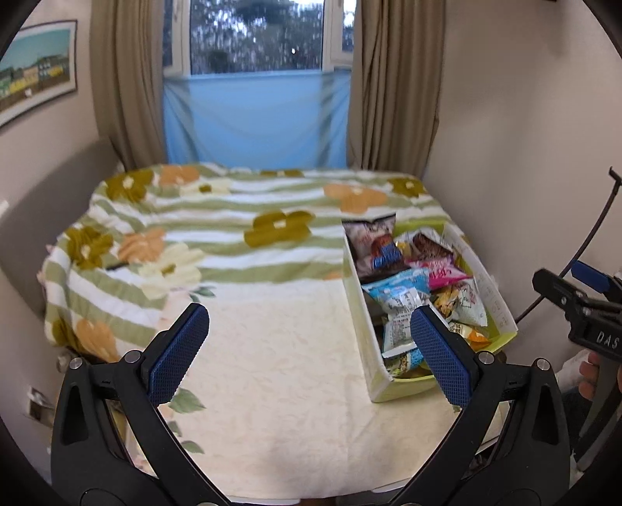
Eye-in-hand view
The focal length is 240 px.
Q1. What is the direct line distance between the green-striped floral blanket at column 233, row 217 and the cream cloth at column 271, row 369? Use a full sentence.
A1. distance from the green-striped floral blanket at column 233, row 217 to the cream cloth at column 271, row 369 is roughly 71.4 cm

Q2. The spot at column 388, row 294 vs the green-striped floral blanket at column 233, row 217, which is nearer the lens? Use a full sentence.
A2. The spot at column 388, row 294 and the green-striped floral blanket at column 233, row 217 differ in depth, and the closer of them is the spot at column 388, row 294.

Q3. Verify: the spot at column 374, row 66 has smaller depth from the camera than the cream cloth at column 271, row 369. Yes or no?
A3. No

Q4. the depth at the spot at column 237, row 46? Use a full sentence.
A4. The spot at column 237, row 46 lies at roughly 98.7 cm from the camera.

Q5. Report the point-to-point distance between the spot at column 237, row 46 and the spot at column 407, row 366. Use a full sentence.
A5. The spot at column 237, row 46 and the spot at column 407, row 366 sit about 156.5 cm from each other.

